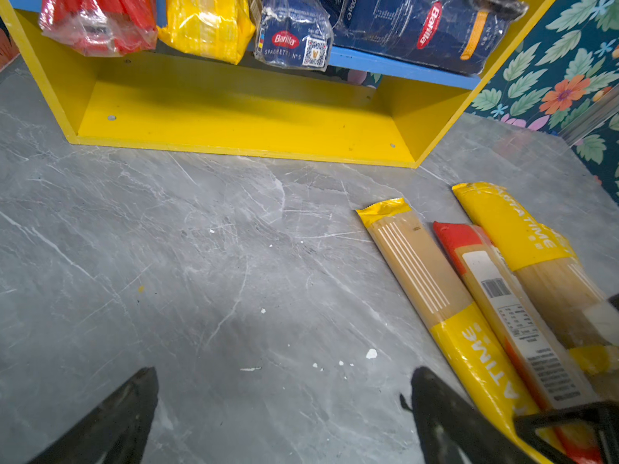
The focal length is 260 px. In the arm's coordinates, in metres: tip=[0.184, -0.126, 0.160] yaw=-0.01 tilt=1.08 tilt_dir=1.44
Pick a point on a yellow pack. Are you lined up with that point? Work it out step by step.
Yellow pack: at (209, 29)
Spot straight below the gripper: (241, 409)
Error right in the picture ~ -0.060 m
Error up in the picture ~ 0.220 m
Picture right, in the arm's axes = (cos(yaw), sin(yaw)) = (cos(-0.01), sin(-0.01)) = (1.000, -0.010)
Picture up, in the arm's axes = (-sin(yaw), cos(yaw)) = (0.010, 1.000)
Move = error right * picture right + error up * picture up = -0.060 * (1.000, -0.010) + 0.220 * (0.010, 1.000) = (-0.058, 0.221) m
Goal = tip + move = (0.184, -0.126) + (-0.058, 0.221) = (0.126, 0.095) m
Length of the move = sqrt((-0.058)**2 + 0.221**2) = 0.228 m
Lined up (within 0.02 m)? 0.228 >= 0.02, so no
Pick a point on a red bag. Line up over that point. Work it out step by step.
Red bag: at (103, 28)
Spot straight below the gripper: (241, 409)
Error right in the picture ~ -0.128 m
Error up in the picture ~ 0.203 m
Picture right, in the arm's axes = (cos(yaw), sin(yaw)) = (cos(-0.01), sin(-0.01)) = (1.000, -0.010)
Picture up, in the arm's axes = (-sin(yaw), cos(yaw)) = (0.010, 1.000)
Move = error right * picture right + error up * picture up = -0.128 * (1.000, -0.010) + 0.203 * (0.010, 1.000) = (-0.126, 0.204) m
Goal = tip + move = (0.184, -0.126) + (-0.126, 0.204) = (0.058, 0.078) m
Length of the move = sqrt((-0.126)**2 + 0.204**2) = 0.240 m
Already lined up (within 0.02 m)? 0.240 >= 0.02, so no
